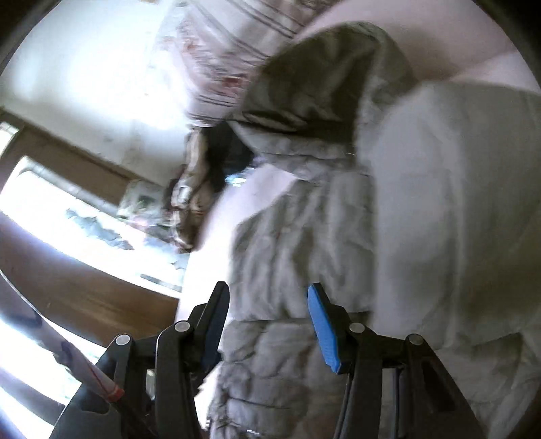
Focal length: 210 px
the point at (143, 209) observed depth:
980 mm.
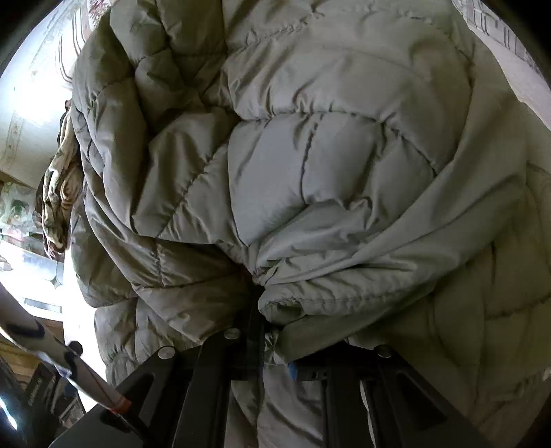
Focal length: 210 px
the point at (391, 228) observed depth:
56 mm.
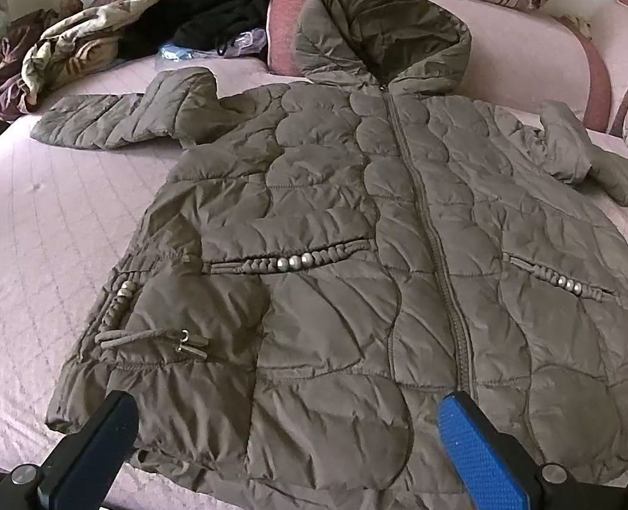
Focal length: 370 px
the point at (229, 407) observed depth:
195 mm.
